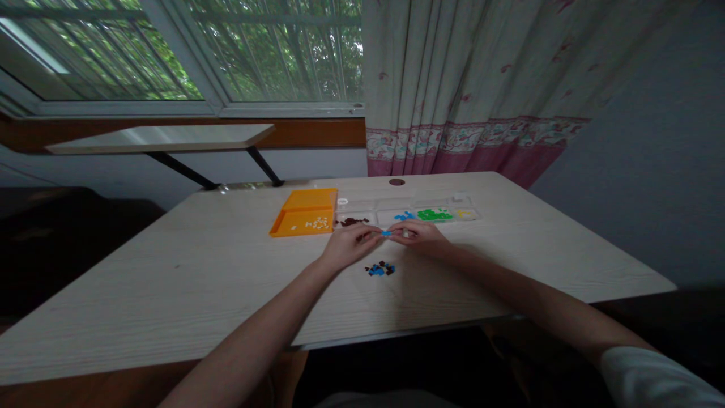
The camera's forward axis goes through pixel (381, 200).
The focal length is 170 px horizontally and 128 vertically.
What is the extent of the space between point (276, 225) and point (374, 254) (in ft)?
0.78

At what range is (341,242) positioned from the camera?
27.3cm

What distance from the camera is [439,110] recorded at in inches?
23.68

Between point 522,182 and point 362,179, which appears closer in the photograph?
point 362,179

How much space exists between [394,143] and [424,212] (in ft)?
1.36

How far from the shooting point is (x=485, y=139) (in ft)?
2.56

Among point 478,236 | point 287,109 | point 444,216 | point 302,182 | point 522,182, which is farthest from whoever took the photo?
point 522,182

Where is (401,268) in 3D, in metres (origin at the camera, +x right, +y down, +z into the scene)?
(0.036, 0.161, 0.311)

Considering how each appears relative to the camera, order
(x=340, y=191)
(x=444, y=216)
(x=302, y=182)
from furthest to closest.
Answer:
(x=302, y=182), (x=340, y=191), (x=444, y=216)

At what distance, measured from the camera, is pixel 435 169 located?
2.671ft

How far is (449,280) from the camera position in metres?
0.28

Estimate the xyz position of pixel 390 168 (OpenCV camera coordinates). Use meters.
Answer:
(0.040, -0.184, 0.754)

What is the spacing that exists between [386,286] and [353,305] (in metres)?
0.06

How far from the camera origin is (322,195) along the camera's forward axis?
496 millimetres

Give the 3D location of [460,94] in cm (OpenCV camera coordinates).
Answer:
(27.3, -48.2, 60.0)

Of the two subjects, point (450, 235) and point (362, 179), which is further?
point (362, 179)

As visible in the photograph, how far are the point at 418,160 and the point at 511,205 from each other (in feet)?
1.33

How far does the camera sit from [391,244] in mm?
353

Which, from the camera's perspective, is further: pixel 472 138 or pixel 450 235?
pixel 472 138

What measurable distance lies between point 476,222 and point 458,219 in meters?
0.04

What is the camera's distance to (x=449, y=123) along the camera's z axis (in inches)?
26.91

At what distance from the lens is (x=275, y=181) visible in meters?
0.54

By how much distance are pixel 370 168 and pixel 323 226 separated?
480 mm
